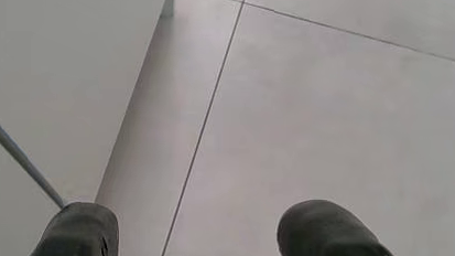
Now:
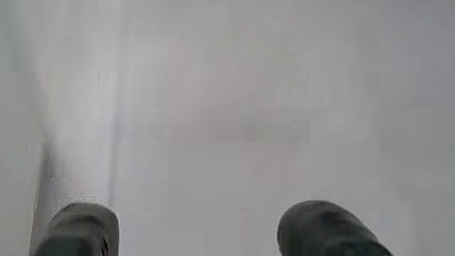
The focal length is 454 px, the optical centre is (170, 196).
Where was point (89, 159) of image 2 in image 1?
[211, 20]
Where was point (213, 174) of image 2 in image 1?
[341, 71]
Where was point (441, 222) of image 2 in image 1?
out of view
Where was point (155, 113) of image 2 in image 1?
out of view
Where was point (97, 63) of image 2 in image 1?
out of view
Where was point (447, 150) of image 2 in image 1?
out of view
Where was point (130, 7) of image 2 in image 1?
out of view
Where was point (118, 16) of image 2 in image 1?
out of view
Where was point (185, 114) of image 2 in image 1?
out of view
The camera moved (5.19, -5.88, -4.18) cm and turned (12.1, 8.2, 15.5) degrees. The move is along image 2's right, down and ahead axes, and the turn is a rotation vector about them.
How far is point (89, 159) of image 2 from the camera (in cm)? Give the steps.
Match in image 1: (211, 20)
Lens distortion: small
Corrected for the turn = (211, 20) rotated by (-12.1, -8.2, -15.5) degrees = (112, 126)
Parallax in y = 126 - 159 = -33 px
Pixels from centre = 126 - 196 = -70 px
Depth = (focal length × move down - pixels from centre × move ahead) / parallax = (454 × (-5.88) - (-70) × (-4.18)) / (-33) = (-2669.52 - 292.6) / (-33) = -2962.12 / (-33) = 89.8 cm
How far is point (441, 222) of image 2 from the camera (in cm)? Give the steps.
Match in image 1: out of view, so can't triangulate
Estimated depth ≈ 86.8 cm
